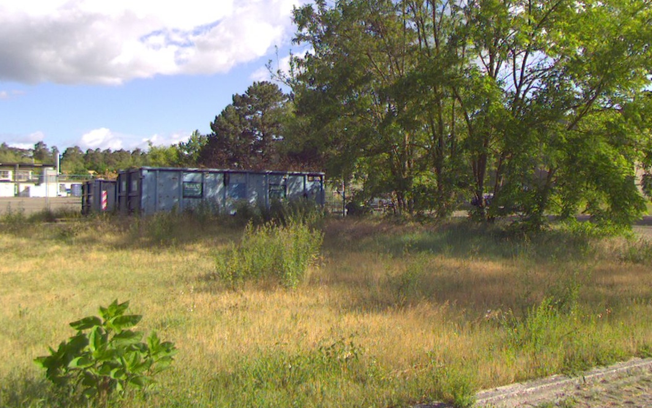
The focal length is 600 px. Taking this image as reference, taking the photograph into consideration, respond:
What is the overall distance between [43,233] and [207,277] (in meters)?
6.99

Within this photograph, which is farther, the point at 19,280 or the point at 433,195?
the point at 433,195

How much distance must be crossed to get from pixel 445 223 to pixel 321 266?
518 centimetres

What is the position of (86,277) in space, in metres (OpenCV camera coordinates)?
(-3.67, 1.08, 9.19)

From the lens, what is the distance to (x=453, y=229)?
13.9 meters

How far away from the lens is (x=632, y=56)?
11.9 meters

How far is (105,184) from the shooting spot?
79.1ft

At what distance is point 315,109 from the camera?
17494 millimetres

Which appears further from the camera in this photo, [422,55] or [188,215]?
[188,215]

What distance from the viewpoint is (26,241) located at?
1288 cm

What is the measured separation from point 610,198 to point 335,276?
6249 mm

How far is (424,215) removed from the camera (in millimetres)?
16379

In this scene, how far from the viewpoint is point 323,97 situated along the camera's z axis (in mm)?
16222

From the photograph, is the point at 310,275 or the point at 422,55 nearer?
the point at 310,275

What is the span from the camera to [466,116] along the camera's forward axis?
15.7 m

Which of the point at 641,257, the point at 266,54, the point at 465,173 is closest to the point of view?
the point at 641,257

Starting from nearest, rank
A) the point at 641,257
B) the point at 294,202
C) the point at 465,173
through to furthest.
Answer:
the point at 641,257 < the point at 465,173 < the point at 294,202

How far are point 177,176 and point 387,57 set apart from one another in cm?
730

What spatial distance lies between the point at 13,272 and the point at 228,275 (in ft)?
11.2

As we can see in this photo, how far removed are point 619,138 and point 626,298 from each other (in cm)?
729

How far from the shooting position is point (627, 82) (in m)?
12.3

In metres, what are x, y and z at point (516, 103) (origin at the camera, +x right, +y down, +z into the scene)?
(4.55, -2.31, 14.41)

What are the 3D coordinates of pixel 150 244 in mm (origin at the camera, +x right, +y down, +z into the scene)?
(-3738, 834, 12836)
